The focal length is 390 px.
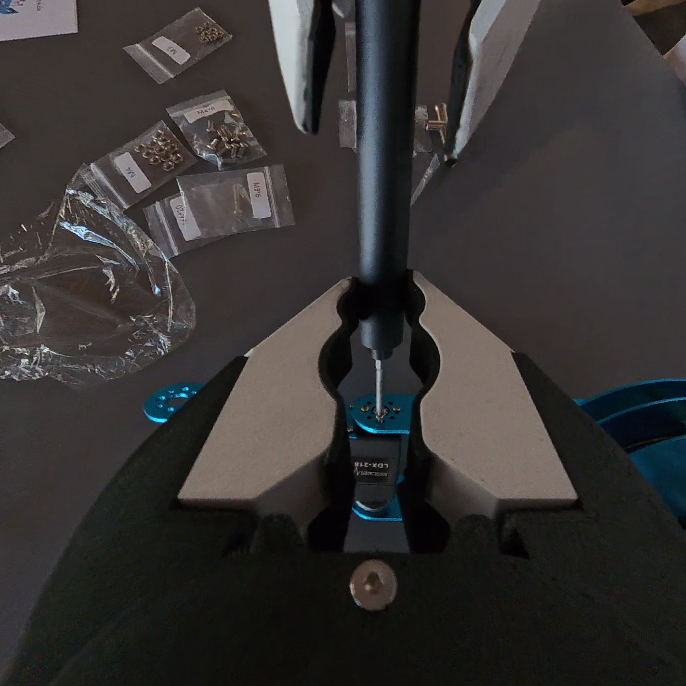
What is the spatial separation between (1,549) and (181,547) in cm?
21.7

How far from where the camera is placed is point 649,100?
0.248 meters

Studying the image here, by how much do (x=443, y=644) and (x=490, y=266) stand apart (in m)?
0.219

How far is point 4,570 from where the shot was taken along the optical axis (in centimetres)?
21.5

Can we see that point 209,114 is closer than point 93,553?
No

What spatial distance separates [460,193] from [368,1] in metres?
0.173

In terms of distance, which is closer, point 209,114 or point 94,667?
point 94,667

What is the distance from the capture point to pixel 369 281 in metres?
0.127

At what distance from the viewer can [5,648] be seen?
208 mm

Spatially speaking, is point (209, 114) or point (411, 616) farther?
point (209, 114)

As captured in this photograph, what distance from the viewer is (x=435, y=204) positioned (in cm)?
24.2

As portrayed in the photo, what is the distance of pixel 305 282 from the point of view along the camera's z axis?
23.6cm

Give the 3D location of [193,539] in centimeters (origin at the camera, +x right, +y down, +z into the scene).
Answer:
(-2.2, 2.9, 6.5)

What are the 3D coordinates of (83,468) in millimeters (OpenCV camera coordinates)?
(-130, 62, 222)

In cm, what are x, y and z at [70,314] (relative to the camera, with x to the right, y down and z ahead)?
(-14.9, -1.8, 23.6)

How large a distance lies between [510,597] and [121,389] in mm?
227

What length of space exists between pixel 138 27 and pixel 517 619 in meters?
0.385

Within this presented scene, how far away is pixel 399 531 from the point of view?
0.679ft

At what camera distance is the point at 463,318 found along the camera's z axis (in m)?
0.104

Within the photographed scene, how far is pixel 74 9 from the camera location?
0.283m

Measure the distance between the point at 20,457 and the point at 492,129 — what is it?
13.37 inches
